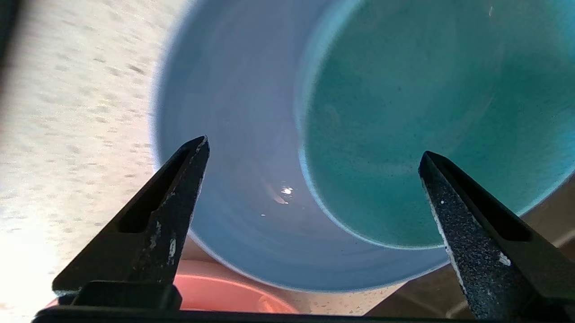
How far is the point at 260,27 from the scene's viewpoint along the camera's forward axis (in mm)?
121

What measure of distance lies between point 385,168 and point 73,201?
163mm

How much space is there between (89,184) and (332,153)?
0.122 metres

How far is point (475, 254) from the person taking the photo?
0.080 meters

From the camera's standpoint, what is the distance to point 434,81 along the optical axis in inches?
5.69

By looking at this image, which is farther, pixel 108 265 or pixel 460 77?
pixel 460 77

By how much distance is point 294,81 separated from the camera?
0.444ft

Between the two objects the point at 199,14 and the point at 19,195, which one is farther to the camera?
the point at 19,195

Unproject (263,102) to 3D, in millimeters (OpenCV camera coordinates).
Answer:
(-12, -31, 137)

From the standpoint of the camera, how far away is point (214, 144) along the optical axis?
0.141 m

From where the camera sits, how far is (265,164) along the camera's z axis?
150 millimetres

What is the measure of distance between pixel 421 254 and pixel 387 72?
11.7 cm

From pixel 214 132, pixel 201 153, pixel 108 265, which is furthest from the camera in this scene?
pixel 214 132

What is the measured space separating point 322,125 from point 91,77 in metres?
0.101

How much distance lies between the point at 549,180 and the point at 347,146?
0.085 meters

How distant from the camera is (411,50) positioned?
5.31 inches

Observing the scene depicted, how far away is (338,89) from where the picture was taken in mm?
137

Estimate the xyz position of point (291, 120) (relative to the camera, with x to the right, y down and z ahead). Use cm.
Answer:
(0.1, -2.3, 14.4)

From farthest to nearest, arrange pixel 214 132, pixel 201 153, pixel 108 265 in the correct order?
pixel 214 132, pixel 201 153, pixel 108 265

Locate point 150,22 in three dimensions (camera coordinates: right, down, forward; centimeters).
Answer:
(-5.3, -5.6, 11.2)

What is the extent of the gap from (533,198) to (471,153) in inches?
1.39

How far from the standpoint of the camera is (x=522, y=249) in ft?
0.229
